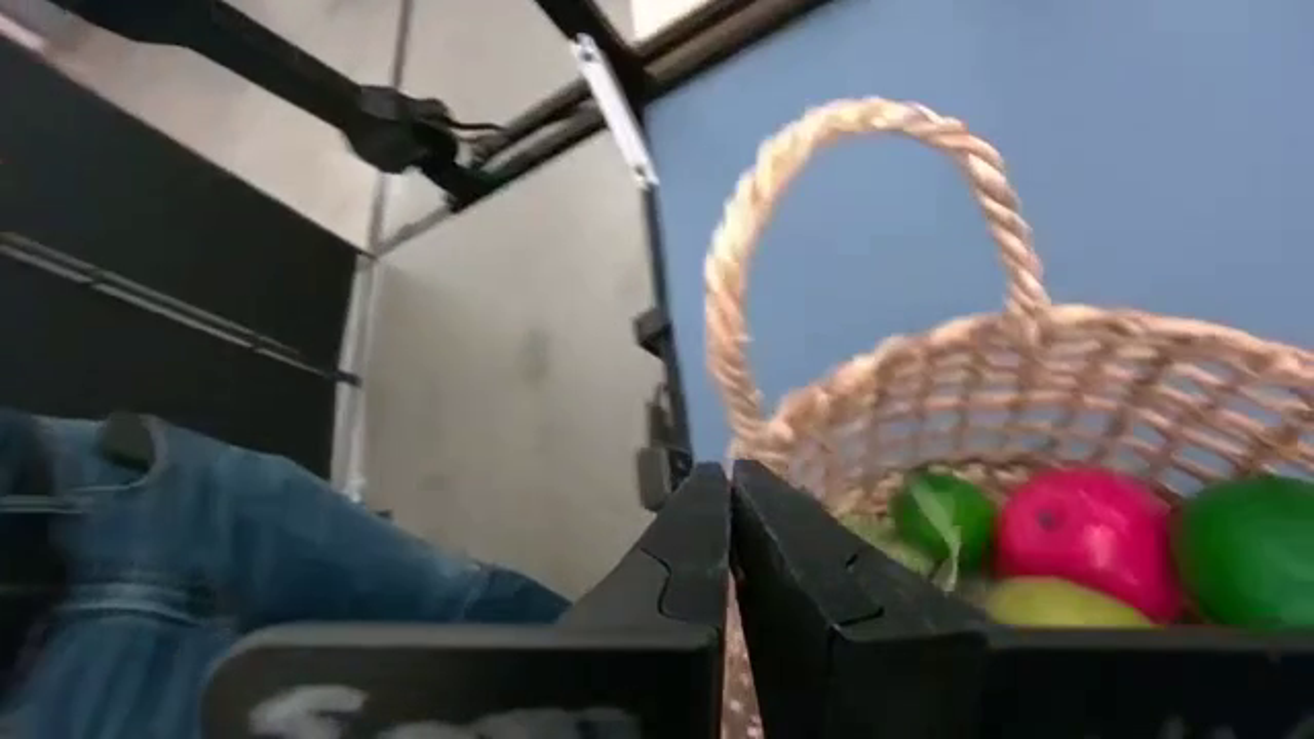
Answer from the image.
grip width for the green lime at pixel [941, 510]:
53 millimetres.
depth reading for the green lime at pixel [941, 510]:
355 millimetres.
Euclidean the green lime at pixel [941, 510]–the basket at pixel [1041, 382]:
87 millimetres.
viewer distance to the basket:
309 millimetres.
